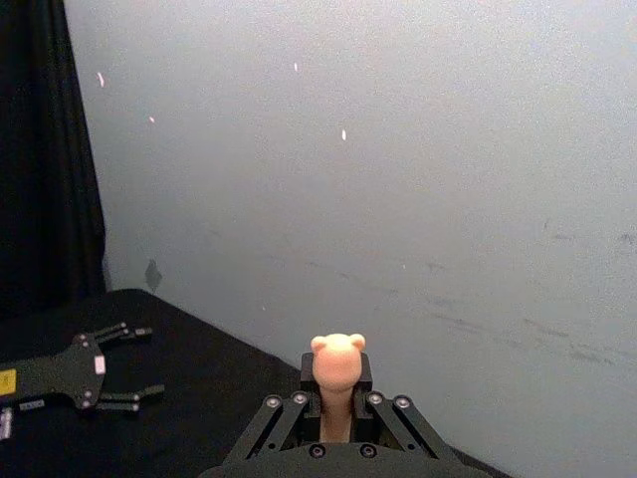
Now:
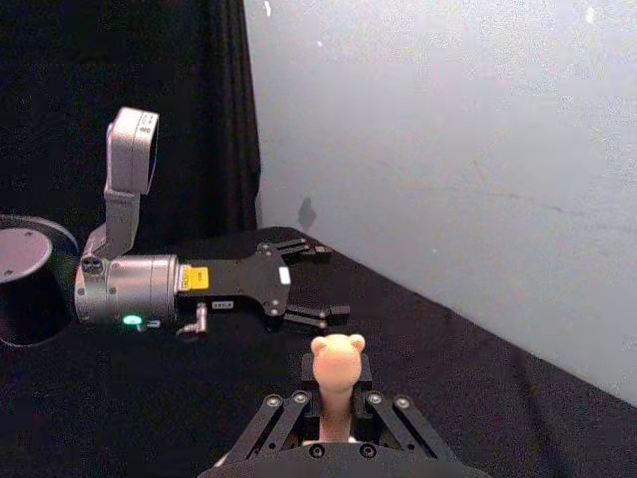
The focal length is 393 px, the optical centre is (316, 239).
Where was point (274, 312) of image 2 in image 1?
[86, 404]
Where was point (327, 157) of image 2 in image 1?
[168, 223]
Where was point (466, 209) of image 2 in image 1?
[282, 273]
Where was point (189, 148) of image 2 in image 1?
[19, 213]
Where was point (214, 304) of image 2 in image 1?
[22, 406]
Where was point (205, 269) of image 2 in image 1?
[13, 372]
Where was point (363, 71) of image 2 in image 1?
[193, 150]
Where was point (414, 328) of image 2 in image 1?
[245, 382]
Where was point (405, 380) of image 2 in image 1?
[230, 435]
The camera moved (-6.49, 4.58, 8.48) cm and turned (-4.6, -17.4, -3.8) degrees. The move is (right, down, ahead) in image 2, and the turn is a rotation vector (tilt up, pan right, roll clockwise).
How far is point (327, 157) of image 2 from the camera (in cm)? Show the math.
Same point in image 1: (168, 223)
Lens distortion: small
With the camera's turn undone = (168, 223) rotated by (4.6, 17.4, 3.8) degrees = (295, 188)
Parallax in x = 295 - 327 = -32 px
Pixels from centre = 295 - 316 = -21 px
Depth = (focal length × move right - pixels from centre × move ahead) / parallax = (393 × (-6.49) - (-21) × 8.48) / (-32) = (-2550.57 - (-178.08)) / (-32) = -2372.49 / (-32) = 74.1 cm
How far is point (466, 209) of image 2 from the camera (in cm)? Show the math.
Same point in image 1: (282, 273)
Lens distortion: small
With the camera's turn undone = (282, 273) rotated by (4.6, 17.4, 3.8) degrees = (402, 243)
Parallax in x = 402 - 466 = -64 px
Pixels from centre = 402 - 316 = 86 px
Depth = (focal length × move right - pixels from centre × move ahead) / parallax = (393 × (-6.49) - 86 × 8.48) / (-64) = (-2550.57 - 729.28) / (-64) = -3279.85 / (-64) = 51.2 cm
